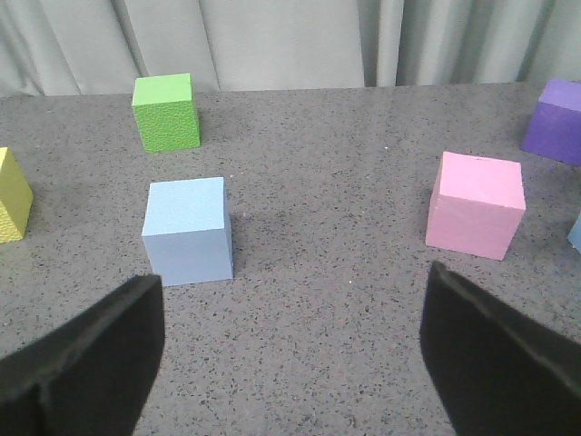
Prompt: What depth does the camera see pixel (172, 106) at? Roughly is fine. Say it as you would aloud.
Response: Four hundred sixty-seven millimetres.

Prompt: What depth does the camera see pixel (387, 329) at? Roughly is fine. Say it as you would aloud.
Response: Three hundred twenty-seven millimetres.

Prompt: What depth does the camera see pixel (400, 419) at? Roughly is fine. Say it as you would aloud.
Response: Two hundred eighty millimetres.

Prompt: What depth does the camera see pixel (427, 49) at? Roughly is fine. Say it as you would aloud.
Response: Five hundred ninety-one millimetres.

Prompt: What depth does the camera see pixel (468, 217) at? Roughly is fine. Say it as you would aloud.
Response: Three hundred fifty-three millimetres.

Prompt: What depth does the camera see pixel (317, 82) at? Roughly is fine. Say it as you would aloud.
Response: Six hundred one millimetres.

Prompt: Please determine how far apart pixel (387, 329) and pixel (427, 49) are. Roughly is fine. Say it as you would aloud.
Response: Four hundred eight millimetres.

